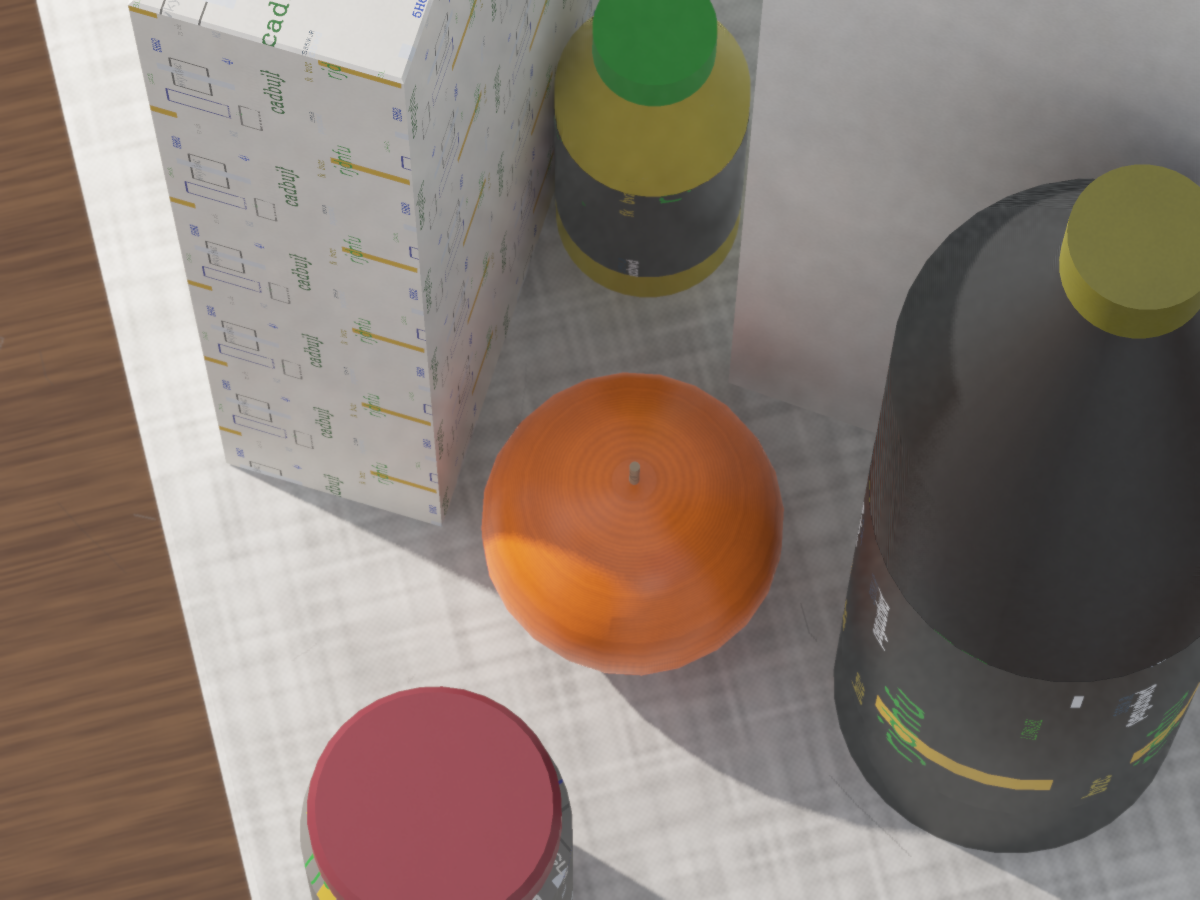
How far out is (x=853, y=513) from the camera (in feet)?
4.025

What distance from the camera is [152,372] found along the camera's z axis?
1238 millimetres

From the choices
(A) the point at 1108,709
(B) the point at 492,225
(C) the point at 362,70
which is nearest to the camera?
(C) the point at 362,70

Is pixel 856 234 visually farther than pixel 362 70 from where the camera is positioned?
Yes

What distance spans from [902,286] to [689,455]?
70mm

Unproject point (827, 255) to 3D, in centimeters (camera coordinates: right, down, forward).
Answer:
(5.4, -4.6, 113.2)

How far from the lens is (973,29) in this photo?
0.987m

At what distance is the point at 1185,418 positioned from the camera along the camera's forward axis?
95.2 cm

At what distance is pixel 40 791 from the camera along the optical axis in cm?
201.8

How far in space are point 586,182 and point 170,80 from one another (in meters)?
0.215

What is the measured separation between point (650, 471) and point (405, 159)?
0.186 metres

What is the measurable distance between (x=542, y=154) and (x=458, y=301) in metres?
0.089

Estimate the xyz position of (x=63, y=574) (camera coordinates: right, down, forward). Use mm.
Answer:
(-230, 53, 2049)

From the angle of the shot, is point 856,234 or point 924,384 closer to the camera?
point 924,384

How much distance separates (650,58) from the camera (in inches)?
44.83

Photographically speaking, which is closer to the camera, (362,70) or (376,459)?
(362,70)

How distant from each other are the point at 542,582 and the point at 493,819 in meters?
0.088

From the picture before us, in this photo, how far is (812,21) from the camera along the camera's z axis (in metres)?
1.012

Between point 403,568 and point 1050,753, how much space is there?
196 millimetres

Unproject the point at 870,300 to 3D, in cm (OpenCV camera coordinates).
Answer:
(6.5, -3.6, 114.9)

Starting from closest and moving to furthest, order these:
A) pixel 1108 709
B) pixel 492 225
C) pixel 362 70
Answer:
pixel 362 70 → pixel 1108 709 → pixel 492 225

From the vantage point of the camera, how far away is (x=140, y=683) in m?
2.033

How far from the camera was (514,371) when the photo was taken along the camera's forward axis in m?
1.239
